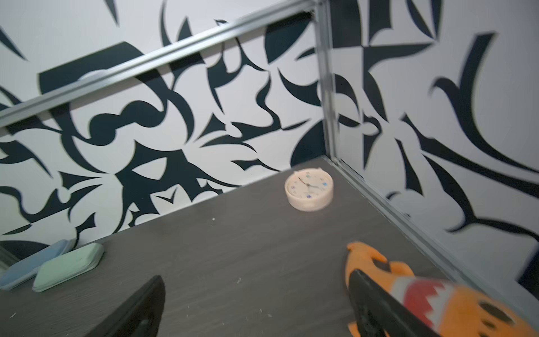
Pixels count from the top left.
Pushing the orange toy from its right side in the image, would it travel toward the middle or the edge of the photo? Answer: The middle
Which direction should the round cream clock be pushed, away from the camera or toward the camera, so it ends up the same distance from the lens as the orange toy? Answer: Toward the camera
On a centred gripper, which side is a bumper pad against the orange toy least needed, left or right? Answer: Left
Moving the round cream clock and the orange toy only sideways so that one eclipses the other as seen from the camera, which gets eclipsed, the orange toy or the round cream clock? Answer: The round cream clock
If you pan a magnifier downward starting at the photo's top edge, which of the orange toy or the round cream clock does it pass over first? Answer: The round cream clock
